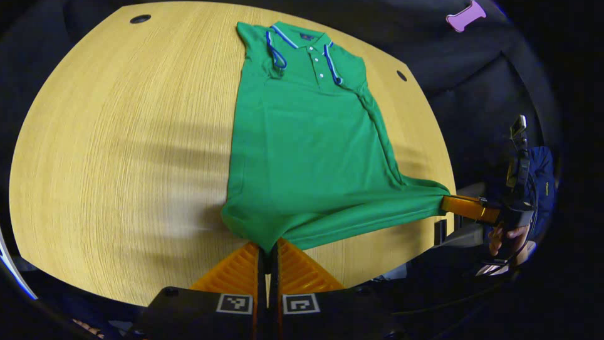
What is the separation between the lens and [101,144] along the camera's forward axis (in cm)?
15.7

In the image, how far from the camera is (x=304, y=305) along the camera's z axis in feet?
0.214

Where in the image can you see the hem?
(361,223)

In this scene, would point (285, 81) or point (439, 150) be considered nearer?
point (285, 81)

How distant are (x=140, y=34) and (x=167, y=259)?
18.77 inches

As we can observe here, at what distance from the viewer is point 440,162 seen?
1.643 feet

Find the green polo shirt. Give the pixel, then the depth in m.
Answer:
(304, 138), 0.291 m

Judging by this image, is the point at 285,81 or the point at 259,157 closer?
the point at 259,157

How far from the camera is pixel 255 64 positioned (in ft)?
0.962

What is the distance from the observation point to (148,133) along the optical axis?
194 mm

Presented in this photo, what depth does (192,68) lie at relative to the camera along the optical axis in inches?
9.81

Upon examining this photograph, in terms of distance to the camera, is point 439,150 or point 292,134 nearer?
point 292,134

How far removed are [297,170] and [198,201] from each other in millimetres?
134

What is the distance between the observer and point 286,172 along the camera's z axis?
262 mm

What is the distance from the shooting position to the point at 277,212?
0.787ft

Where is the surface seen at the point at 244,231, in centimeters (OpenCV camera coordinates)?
(-4.6, 5.8, 15.4)

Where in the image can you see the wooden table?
(123, 138)

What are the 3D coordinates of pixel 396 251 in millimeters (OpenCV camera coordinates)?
(185, 176, 324)

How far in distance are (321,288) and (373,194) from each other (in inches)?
9.87

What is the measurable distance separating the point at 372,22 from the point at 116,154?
0.761 m
